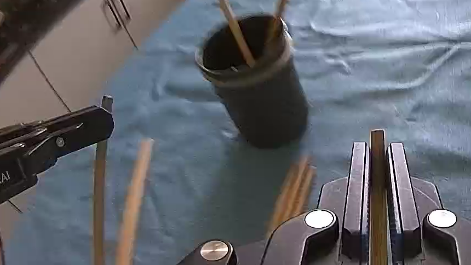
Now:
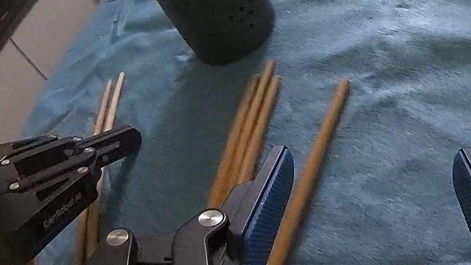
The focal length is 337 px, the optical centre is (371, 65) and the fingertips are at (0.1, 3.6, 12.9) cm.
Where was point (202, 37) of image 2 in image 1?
[252, 128]
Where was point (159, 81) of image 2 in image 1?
[205, 150]
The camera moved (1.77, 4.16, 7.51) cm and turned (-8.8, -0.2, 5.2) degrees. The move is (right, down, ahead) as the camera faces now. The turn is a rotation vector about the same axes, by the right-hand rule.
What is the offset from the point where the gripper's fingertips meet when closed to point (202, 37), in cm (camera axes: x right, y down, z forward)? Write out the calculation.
Match in image 1: (252, 128)
Lens distortion: too large to triangulate
Depth by eye ≈ 21.5 cm
Right of the camera ≈ -11.9 cm
Down from the camera ≈ -1.9 cm
Offset = (right, down, depth) − fingertips = (-11.9, -1.9, 21.5) − (0.1, 3.6, 12.9) = (-12.0, -5.5, 8.6) cm
Between the fingers? no
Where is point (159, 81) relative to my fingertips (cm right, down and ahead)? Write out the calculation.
Match in image 1: (205, 150)
Lens distortion: too large to triangulate
Depth by eye ≈ 24.2 cm
Right of the camera ≈ -17.9 cm
Down from the camera ≈ 1.4 cm
Offset = (right, down, depth) − fingertips = (-17.9, 1.4, 24.2) − (0.1, 3.6, 12.9) = (-18.0, -2.2, 11.3) cm
Between the fingers? no
